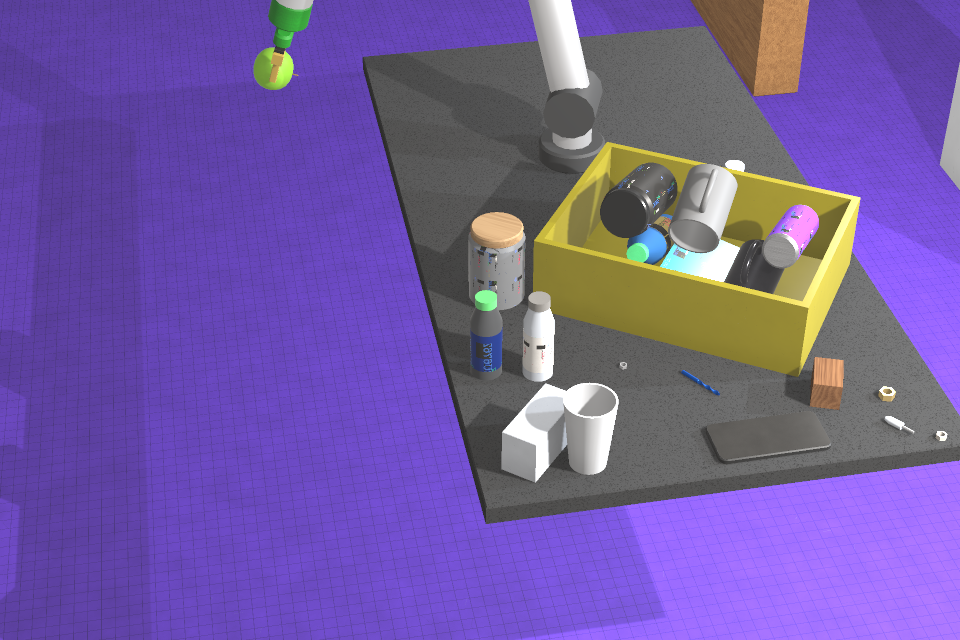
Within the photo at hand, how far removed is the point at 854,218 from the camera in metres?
2.381

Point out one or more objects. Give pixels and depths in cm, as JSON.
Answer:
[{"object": "bottle", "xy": [538, 338], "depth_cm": 218.9}]

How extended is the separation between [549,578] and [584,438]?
2.893 feet

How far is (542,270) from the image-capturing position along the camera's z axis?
232.3cm

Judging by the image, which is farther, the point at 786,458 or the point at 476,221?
the point at 476,221

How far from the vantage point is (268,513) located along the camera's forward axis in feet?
9.837

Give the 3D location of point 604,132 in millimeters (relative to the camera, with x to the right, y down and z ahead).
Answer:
(215, -323, 2776)

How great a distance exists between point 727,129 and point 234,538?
3.780 ft

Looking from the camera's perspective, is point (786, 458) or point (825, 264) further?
point (825, 264)

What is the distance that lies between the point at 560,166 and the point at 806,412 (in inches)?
27.27

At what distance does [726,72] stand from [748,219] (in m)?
0.557

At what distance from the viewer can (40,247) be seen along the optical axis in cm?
370.0

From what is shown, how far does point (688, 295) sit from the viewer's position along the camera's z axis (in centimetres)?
224.0

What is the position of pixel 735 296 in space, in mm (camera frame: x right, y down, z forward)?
(350, -32, 2208)

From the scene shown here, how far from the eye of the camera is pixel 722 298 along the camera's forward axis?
2.219m

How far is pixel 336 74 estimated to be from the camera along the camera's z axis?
4354 millimetres

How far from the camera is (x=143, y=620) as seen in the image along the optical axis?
2.788m

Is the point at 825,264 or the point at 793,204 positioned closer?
the point at 825,264
